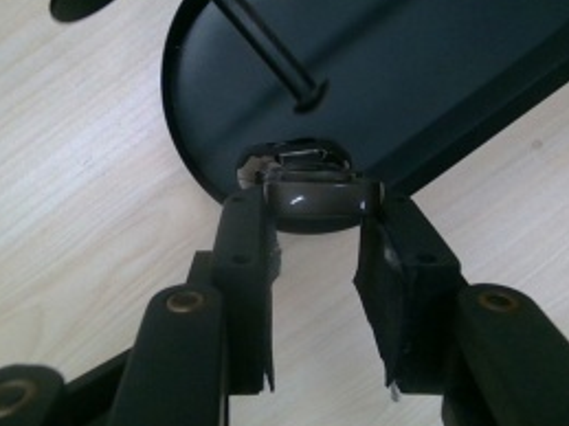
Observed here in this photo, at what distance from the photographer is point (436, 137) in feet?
0.90

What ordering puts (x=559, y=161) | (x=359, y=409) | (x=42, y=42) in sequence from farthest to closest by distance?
(x=359, y=409) → (x=559, y=161) → (x=42, y=42)

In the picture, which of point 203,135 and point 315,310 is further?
point 315,310

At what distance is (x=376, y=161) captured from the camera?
0.28 meters

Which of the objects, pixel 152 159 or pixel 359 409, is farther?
pixel 359 409

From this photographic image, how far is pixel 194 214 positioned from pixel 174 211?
0.01 meters

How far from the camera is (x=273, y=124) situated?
0.27m

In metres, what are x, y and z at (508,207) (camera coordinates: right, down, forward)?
(0.134, -0.003, 0.288)

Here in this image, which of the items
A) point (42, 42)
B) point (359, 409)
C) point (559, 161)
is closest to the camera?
point (42, 42)

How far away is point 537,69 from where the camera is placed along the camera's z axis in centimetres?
27.1

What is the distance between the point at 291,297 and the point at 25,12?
0.22 m

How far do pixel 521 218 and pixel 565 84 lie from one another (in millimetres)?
81

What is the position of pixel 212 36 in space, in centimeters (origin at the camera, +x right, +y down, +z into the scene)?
(-3.9, -9.5, 25.3)

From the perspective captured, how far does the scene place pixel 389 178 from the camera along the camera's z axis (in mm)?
278

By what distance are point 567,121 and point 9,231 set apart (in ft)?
1.08

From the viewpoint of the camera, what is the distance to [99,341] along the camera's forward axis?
0.29m

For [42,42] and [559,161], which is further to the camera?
[559,161]

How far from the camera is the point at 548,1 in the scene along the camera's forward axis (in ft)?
0.86

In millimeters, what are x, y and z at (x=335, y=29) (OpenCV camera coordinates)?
(27, -100, 257)

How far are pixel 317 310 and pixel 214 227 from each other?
81 mm

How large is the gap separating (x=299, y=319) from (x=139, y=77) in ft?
0.55

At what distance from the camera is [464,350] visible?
7.0 centimetres

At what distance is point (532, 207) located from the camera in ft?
0.95
